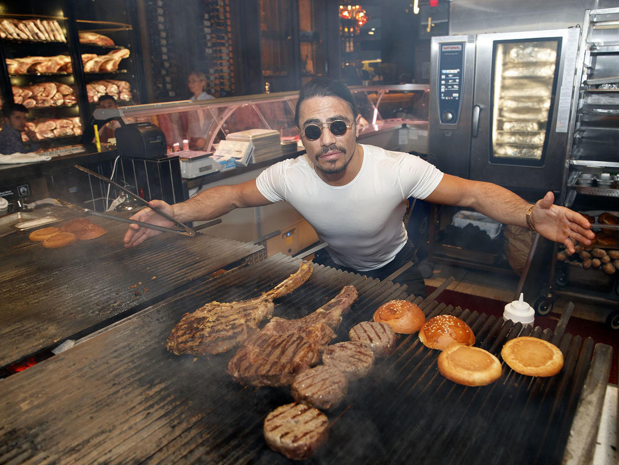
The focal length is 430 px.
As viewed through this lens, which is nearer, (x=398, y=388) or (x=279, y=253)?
(x=398, y=388)

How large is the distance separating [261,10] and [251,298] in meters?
8.96

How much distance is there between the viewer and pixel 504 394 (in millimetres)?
1461

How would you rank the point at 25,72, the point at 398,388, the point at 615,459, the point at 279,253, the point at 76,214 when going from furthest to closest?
the point at 25,72
the point at 76,214
the point at 279,253
the point at 398,388
the point at 615,459

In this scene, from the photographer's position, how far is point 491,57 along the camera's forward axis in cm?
500

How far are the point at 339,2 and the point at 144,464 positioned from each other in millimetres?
12013

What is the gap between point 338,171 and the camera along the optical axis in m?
2.77

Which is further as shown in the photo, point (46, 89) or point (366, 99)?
point (366, 99)

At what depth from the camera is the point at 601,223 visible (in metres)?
4.43

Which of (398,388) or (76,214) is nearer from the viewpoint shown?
(398,388)

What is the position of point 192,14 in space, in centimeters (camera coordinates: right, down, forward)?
(-226, -421, 829)

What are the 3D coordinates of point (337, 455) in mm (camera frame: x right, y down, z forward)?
(82, 652, 1250)

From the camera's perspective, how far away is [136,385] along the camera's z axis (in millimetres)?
1536

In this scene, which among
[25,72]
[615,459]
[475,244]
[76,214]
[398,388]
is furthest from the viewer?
[25,72]

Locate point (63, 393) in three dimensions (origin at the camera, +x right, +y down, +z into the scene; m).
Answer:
(-0.85, 0.56, 1.50)

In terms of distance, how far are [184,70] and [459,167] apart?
5.79 meters

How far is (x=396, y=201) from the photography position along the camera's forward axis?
301cm

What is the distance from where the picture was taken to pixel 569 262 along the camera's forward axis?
4.85 m

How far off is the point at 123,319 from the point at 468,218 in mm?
5025

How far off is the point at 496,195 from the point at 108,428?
2359mm

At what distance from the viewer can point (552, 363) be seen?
1534mm

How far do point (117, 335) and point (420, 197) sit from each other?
208cm

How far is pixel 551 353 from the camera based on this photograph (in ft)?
5.21
